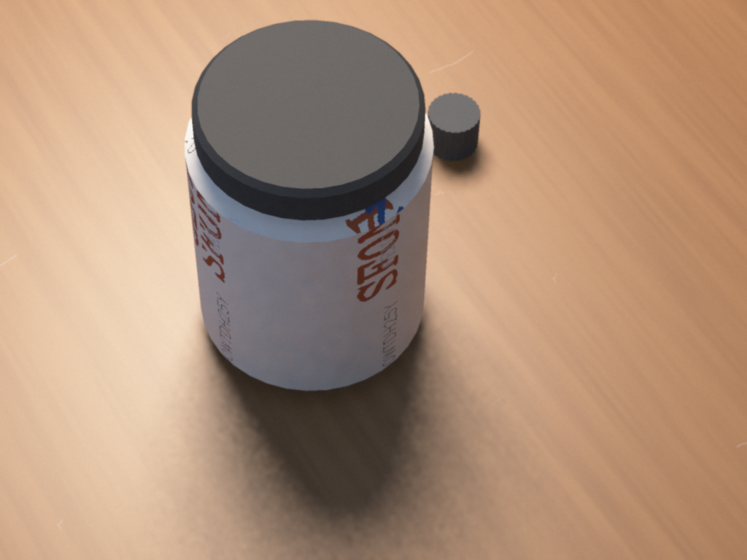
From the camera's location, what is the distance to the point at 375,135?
0.587m

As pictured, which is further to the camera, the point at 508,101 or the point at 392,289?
the point at 508,101

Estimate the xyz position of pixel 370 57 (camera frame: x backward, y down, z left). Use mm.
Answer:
(-605, -70, 1)

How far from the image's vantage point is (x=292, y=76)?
1.969 ft

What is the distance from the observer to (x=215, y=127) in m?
0.588

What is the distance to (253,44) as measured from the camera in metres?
0.608

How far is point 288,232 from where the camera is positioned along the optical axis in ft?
1.927

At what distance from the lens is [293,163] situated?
22.83 inches

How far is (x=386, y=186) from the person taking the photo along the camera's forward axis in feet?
1.921

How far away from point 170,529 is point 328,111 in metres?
0.149

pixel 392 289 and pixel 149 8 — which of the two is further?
pixel 149 8

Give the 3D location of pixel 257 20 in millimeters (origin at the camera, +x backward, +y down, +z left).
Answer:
(-764, -103, 46)

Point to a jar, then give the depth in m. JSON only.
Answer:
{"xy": [310, 203], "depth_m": 0.577}

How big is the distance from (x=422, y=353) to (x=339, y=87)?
0.384 feet

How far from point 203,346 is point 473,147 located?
131 millimetres

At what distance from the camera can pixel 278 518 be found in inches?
24.97

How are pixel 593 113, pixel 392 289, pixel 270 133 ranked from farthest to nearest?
pixel 593 113, pixel 392 289, pixel 270 133

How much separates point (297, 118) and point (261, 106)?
12 mm
